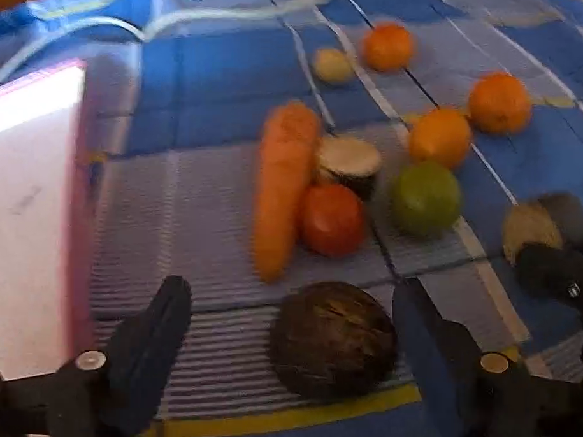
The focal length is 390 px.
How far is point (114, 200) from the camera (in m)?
0.190
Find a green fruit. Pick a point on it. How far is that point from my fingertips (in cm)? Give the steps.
Where the fingertips would meet: at (288, 281), depth ≈ 13.1 cm
Green fruit: at (422, 198), depth ≈ 15.6 cm
Forward = object depth − fingertip depth = 15.6 − 13.1 = 2.5 cm
Right of the fingertips ≈ 5.5 cm
Down from the fingertips ≈ -2.7 cm
Straight-line distance = √(forward² + right² + down²) = √(2.5² + 5.5² + (-2.7)²) = 6.6 cm
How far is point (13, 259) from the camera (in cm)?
15.7
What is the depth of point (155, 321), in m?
0.087
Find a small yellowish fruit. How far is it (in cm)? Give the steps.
Pixel: (332, 64)
Edge pixels: (312, 66), (353, 66)
Size in pixels = 353 − 312 = 41 px
Real size ≈ 2.9 cm
Distance from the camera = focal length × real size ÷ size in pixels = 390 × 2.9 ÷ 41 = 27.6 cm
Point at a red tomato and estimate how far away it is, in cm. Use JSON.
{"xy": [332, 219], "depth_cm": 15.2}
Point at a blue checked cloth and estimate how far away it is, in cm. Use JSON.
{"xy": [192, 93], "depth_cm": 26.8}
